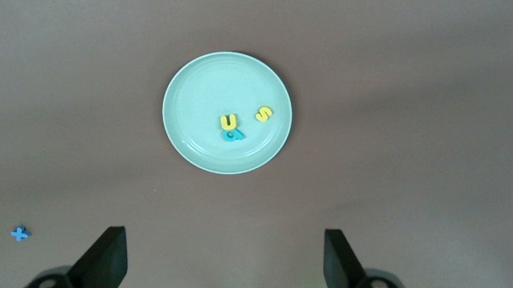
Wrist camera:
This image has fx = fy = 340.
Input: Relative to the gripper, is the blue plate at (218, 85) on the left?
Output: yes
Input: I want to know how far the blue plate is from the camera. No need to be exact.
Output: 21 inches
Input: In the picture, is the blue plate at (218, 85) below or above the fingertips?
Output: above
